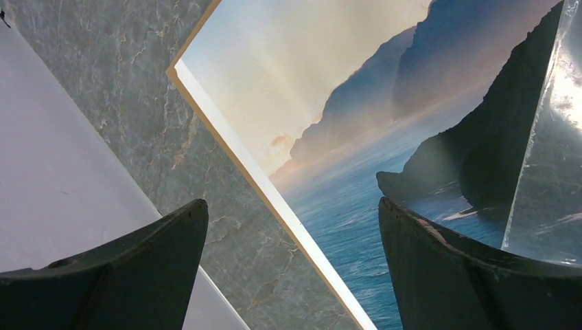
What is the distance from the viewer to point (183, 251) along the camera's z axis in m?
0.11

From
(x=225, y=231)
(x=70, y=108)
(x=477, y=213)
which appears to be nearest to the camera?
(x=477, y=213)

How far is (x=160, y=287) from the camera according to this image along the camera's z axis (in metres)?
0.10

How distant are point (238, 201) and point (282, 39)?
6.77 inches

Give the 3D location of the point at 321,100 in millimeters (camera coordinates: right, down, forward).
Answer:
(19, -49, 223)

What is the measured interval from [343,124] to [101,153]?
0.35m

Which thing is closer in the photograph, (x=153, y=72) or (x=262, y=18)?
(x=262, y=18)

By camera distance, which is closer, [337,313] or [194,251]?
[194,251]

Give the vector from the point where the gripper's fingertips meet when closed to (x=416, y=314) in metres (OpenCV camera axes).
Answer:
(0.044, 0.033, -0.047)

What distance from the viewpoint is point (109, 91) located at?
13.31 inches

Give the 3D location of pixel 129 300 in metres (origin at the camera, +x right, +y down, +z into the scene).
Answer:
(-0.044, 0.035, 0.077)

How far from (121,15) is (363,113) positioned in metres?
0.25

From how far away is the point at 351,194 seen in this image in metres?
0.25

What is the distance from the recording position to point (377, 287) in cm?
27.6

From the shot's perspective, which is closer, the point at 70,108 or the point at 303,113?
the point at 303,113

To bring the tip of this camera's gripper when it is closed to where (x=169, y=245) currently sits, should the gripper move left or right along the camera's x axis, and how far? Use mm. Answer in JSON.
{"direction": "left", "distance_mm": 41}

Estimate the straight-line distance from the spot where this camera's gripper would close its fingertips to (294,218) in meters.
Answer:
0.14

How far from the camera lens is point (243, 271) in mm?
368

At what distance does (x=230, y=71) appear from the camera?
248mm

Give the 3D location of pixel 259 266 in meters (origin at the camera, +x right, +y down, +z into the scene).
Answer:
(-0.042, 0.118, 0.349)

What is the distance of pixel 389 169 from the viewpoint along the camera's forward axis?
0.728 feet

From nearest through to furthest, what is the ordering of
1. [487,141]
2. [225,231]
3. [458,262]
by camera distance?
[458,262], [487,141], [225,231]

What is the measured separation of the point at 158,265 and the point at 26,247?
0.39 meters

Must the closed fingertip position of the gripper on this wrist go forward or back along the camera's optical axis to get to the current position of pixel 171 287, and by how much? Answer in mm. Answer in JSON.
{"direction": "back", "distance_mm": 45}

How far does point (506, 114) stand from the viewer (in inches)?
6.86

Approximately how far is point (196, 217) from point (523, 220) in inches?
8.08

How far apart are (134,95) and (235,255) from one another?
0.21 meters
